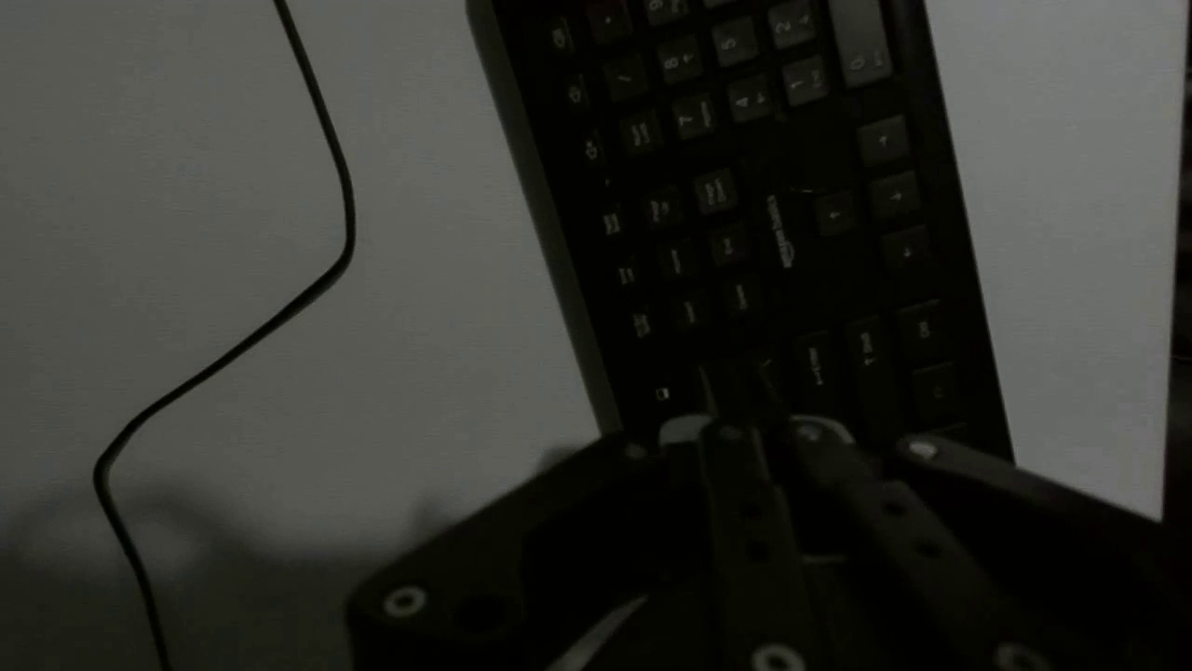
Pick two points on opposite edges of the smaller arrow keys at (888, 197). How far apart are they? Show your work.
True span ~ 1.6 cm
Endpoints: (872, 202), (918, 188)
Span in pixels = sqrt((918 - 872)**2 + (202 - 188)**2) = 48 px
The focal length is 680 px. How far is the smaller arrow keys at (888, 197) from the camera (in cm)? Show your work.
Depth = focal length * true span / span in pixels = 680 * 1.6 / 48 = 22.7 cm
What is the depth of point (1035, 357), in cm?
25.3
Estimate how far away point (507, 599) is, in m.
0.088
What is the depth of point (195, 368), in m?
0.306
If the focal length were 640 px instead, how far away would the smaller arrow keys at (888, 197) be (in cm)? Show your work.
Depth = focal length * true span / span in pixels = 640 * 1.6 / 48 = 21.3 cm
